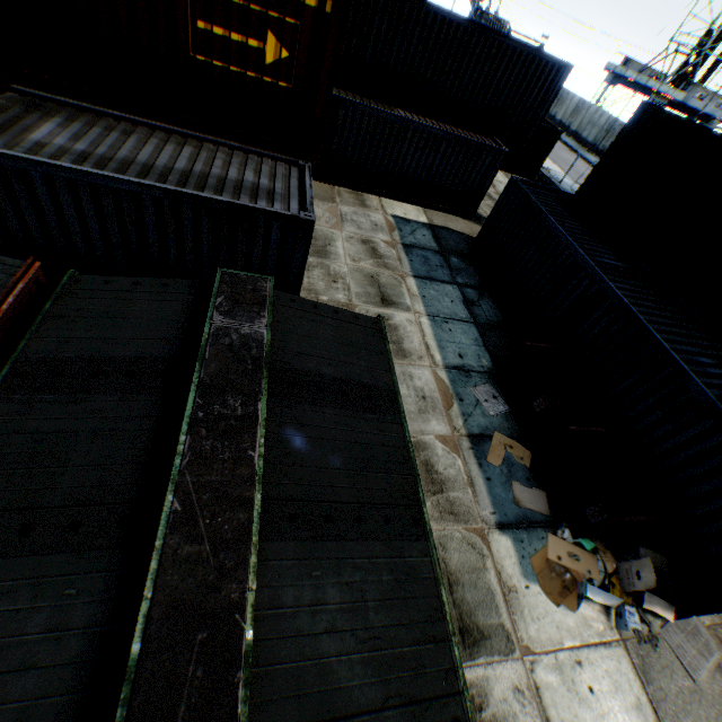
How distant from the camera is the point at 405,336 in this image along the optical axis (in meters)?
9.90

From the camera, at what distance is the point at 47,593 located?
190 centimetres

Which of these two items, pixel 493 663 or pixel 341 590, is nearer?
pixel 341 590

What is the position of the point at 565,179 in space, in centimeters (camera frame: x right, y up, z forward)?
(1563, 1382, 2756)

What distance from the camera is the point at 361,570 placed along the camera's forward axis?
8.02 ft

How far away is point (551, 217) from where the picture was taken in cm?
1066

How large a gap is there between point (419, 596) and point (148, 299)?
3395mm

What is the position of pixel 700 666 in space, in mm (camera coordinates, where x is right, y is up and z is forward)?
(5968, -5372, 6355)

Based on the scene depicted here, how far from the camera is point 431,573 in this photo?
2.64 meters

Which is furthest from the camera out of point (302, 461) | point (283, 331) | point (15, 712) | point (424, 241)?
point (424, 241)

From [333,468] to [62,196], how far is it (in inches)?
253

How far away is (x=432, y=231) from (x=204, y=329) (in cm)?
1341

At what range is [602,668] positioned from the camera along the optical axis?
588cm

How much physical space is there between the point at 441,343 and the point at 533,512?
185 inches

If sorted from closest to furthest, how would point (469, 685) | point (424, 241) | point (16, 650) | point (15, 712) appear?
point (15, 712)
point (16, 650)
point (469, 685)
point (424, 241)

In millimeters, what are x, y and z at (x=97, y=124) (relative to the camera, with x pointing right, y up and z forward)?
(-4911, 4406, 6730)

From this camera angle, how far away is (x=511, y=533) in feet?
22.9

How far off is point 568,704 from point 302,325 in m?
6.85

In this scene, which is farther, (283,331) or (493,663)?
(493,663)

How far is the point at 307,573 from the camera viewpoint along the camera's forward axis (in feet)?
7.51

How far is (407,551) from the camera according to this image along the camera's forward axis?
267cm

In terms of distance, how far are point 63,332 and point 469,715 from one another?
4.04 meters

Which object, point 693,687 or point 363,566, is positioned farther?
point 693,687
